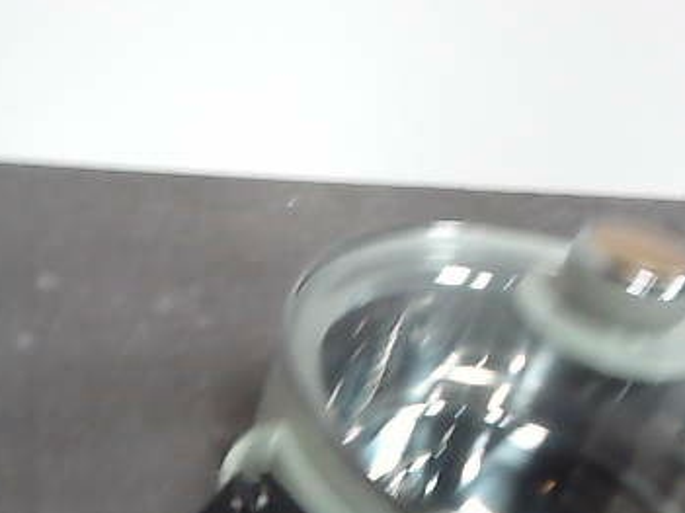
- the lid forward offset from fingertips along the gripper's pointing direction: 27.8 cm
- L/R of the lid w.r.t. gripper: right
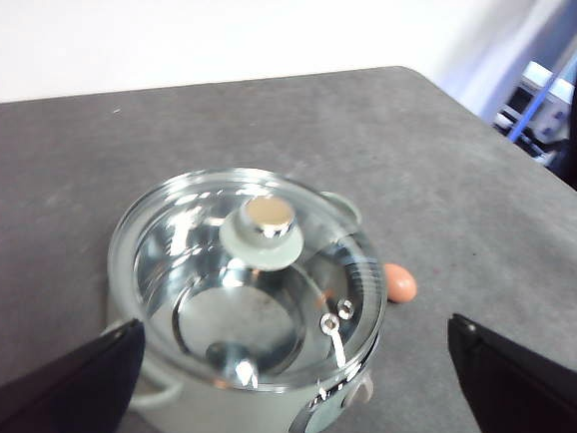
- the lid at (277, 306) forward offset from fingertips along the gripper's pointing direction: 33.9 cm
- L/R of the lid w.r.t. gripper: left
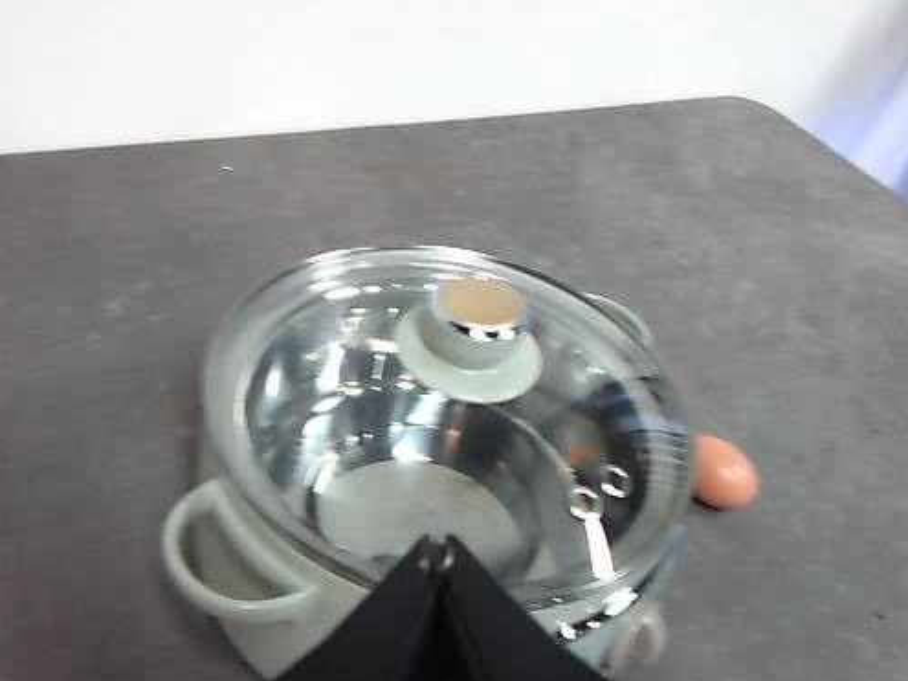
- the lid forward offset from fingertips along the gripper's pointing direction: 36.8 cm
